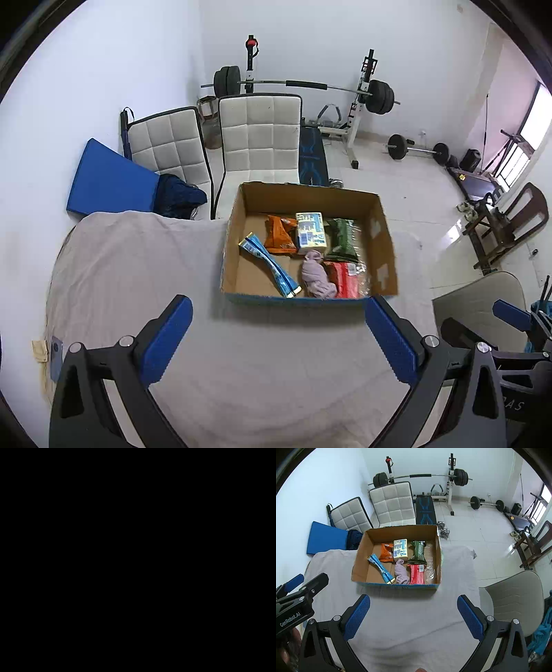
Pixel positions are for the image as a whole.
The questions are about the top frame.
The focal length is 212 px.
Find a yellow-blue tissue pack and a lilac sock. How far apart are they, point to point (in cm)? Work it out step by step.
Yellow-blue tissue pack: at (311, 231), depth ≈ 47.1 cm
Lilac sock: at (316, 276), depth ≈ 42.1 cm
Difference in the image plane ≈ 9.2 cm
Depth difference = 47.1 − 42.1 = 5.0 cm
Straight-line distance = √(difference in the image plane² + depth difference²) = √(9.2² + 5.0²) = 10.5 cm
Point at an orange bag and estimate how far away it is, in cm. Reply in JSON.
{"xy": [279, 235], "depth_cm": 46.5}
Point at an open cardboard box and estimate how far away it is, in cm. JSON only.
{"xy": [383, 220], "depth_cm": 43.3}
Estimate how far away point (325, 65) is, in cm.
140.2
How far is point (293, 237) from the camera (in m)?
0.497
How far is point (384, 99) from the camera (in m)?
1.280
